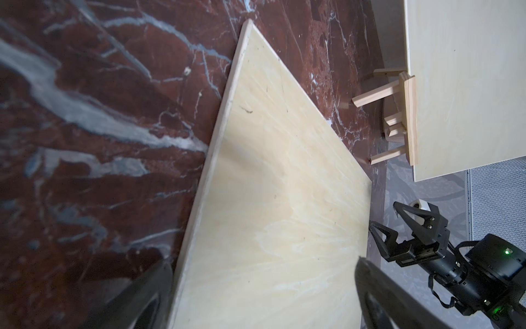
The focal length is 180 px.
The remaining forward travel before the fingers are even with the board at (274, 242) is 5.1 centimetres.
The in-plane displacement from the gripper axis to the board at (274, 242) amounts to 1.1 centimetres to the right and 4.1 centimetres down.
